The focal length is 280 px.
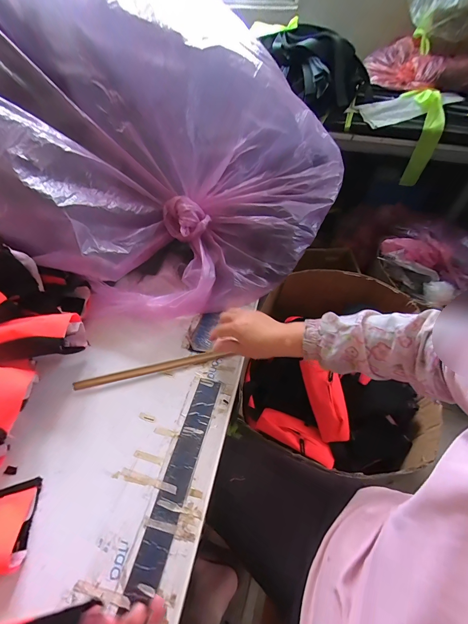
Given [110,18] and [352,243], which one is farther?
[352,243]

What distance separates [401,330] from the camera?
14.19 inches

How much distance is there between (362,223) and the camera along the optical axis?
4.368 ft

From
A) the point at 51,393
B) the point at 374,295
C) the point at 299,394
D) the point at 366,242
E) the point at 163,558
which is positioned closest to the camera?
the point at 163,558

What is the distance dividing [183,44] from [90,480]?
0.768 m

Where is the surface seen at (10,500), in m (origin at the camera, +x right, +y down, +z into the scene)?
(-0.301, 0.255, 0.384)

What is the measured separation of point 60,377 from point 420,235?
4.264 feet

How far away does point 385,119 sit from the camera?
1.118 m

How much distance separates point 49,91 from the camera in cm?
58.1

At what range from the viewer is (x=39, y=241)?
564 millimetres

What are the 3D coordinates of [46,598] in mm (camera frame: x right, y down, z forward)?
(-225, 344, 342)

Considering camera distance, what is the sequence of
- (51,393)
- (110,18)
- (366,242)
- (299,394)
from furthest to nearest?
1. (366,242)
2. (299,394)
3. (110,18)
4. (51,393)

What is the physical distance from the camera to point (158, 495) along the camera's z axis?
406 mm

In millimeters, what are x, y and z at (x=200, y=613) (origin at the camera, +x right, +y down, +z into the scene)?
(-69, 625, 591)

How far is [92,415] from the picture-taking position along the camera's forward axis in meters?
0.474

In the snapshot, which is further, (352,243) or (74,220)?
(352,243)

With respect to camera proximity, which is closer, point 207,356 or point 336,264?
point 207,356

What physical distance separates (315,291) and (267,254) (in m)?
0.540

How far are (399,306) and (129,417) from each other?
3.077ft

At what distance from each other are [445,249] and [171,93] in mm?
1118

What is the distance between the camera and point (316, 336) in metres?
0.417

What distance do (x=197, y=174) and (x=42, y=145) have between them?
0.288m

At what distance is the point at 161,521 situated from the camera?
15.23 inches
